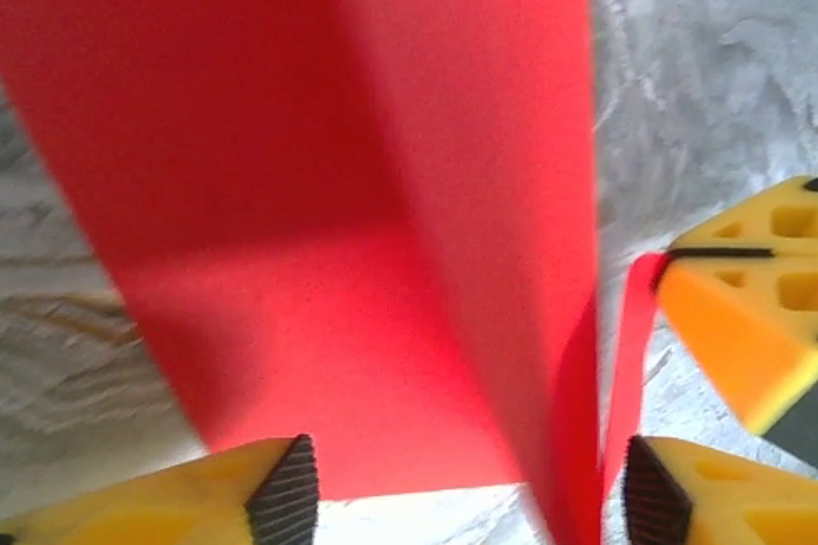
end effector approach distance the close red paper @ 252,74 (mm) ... 15
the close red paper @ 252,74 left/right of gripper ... left
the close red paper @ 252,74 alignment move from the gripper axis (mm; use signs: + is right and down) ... (-28, -53)
